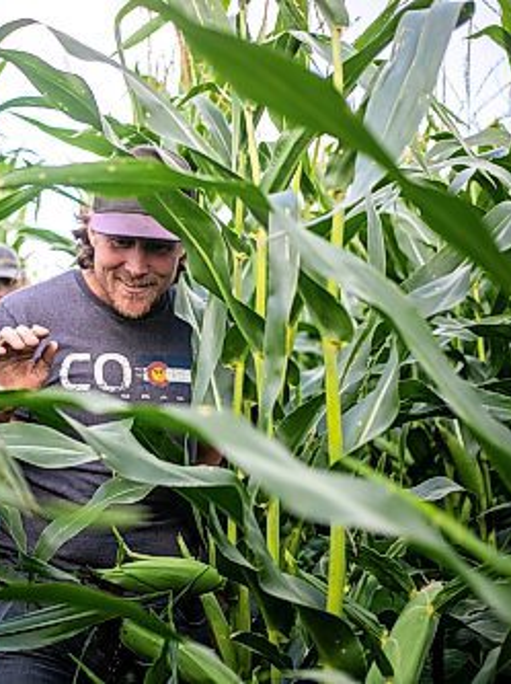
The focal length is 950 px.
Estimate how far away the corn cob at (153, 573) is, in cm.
109.6
